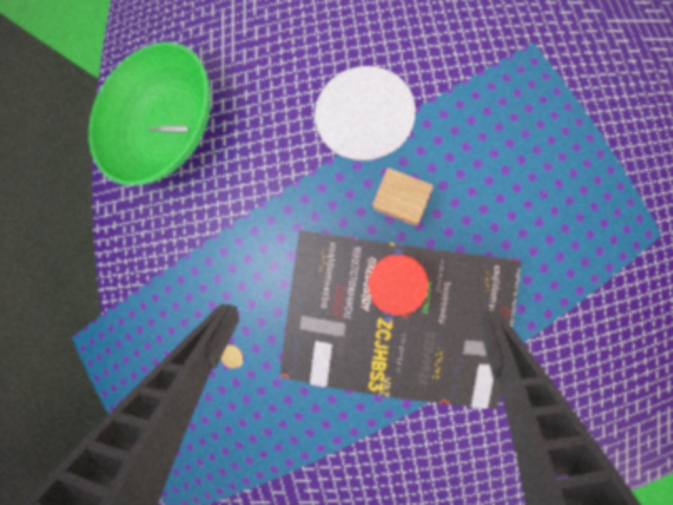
Aligning the claw with the book in the gripper's own frame takes 0.6 centimeters to the right and 14.9 centimeters down.
The lateral correction needed for the bowl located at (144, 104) is to the left.
For alignment with the cylinder, the direction of travel is right.
The planar move that aligns the end effector with the coin located at (232, 357) is 13.2 centimeters to the left and 17.9 centimeters down.
Only counting the approach direction, the block is forward of the fingertip plane by 21.0 centimeters.
In this image, the depth of the coaster located at (364, 112) is roughly 35.5 centimeters.
